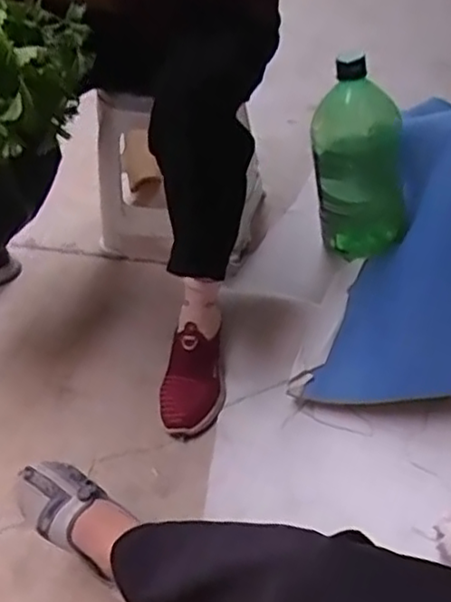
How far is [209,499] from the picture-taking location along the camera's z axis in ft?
2.909

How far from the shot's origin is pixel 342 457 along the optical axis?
937 mm

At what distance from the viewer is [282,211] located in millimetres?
1502

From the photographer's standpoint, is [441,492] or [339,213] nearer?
[441,492]

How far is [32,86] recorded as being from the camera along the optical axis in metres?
0.791

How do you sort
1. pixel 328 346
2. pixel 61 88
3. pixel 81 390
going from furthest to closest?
1. pixel 328 346
2. pixel 81 390
3. pixel 61 88

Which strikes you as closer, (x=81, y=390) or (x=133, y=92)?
(x=81, y=390)

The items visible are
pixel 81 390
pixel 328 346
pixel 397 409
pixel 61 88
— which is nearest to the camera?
pixel 61 88

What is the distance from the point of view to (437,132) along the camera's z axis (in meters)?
1.218

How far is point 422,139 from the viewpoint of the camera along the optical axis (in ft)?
4.057

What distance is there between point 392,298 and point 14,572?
89.3 centimetres

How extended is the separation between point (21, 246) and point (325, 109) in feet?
2.243

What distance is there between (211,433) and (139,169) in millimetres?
738

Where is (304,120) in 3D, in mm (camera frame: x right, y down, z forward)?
(224, -495, 1919)

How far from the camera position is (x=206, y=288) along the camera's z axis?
1.020 metres

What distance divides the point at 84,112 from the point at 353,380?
31.10 inches

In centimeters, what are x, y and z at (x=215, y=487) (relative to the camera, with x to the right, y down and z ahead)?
(-1.4, 25.4, 90.0)

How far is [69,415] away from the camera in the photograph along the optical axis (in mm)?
1035

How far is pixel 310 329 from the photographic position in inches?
46.02

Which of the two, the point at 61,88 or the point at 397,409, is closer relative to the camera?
the point at 61,88

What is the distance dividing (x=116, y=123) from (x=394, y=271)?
1.965ft

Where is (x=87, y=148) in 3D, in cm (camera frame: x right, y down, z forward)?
(-26.8, -29.4, 137.6)

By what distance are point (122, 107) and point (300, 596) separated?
1.029m
